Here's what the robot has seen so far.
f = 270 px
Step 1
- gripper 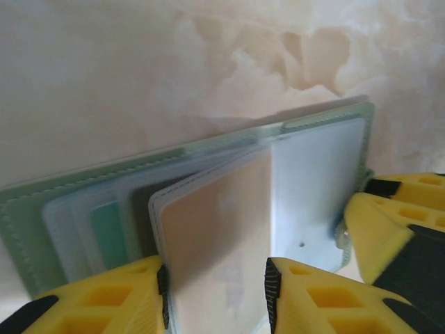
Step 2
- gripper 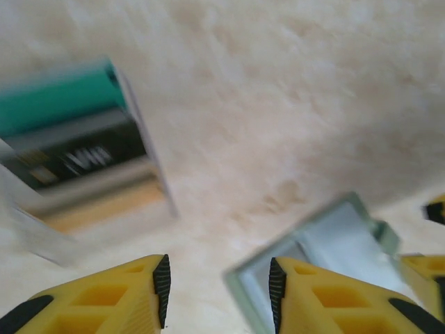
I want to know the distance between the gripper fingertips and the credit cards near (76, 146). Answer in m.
~0.144 m.
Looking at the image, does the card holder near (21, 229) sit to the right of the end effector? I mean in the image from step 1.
No.
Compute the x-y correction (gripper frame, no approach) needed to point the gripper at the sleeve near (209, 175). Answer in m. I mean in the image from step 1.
Left 0.004 m / up 0.027 m.
